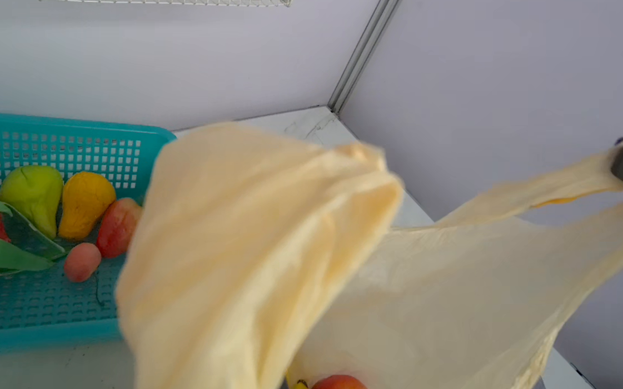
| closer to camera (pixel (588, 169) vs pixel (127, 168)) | pixel (588, 169) |
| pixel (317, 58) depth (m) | 0.807 |
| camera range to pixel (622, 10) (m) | 0.592 |
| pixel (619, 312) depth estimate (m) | 0.718 |
